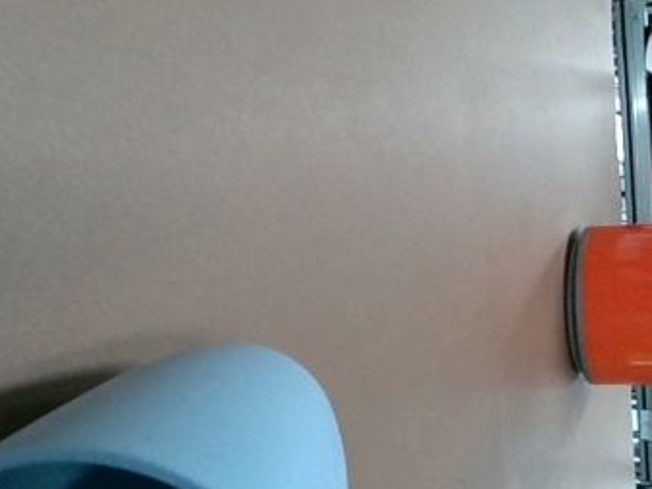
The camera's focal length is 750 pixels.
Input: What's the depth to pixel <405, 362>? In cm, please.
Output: Roughly 38.4cm.
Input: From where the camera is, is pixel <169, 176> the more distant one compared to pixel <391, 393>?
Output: Nope.
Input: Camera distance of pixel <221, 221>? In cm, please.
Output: Roughly 25.8cm.
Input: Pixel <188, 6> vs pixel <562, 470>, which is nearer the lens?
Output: Pixel <188, 6>.
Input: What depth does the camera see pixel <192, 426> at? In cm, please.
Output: Roughly 13.1cm.
